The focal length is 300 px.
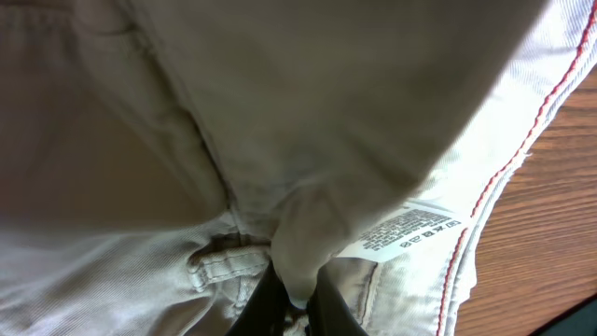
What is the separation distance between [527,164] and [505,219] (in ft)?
0.12

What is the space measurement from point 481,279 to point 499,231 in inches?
1.67

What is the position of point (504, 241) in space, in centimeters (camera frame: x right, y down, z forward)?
(12.1, 4.3, 17.4)

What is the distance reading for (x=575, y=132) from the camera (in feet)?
0.46

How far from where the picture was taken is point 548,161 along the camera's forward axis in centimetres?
14.7

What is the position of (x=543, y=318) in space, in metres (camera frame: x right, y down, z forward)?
(0.198, 0.122, 0.240)

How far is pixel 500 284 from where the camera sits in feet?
0.65

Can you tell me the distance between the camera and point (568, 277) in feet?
0.70

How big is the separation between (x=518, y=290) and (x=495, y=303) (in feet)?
0.06

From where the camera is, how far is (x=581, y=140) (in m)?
0.14

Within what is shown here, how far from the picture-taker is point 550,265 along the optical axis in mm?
199

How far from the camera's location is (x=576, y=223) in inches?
7.05

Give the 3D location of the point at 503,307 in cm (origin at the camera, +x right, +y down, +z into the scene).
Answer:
(15.0, 10.2, 21.7)

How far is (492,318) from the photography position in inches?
8.77

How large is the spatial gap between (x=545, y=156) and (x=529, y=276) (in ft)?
0.34

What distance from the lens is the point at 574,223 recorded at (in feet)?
0.59
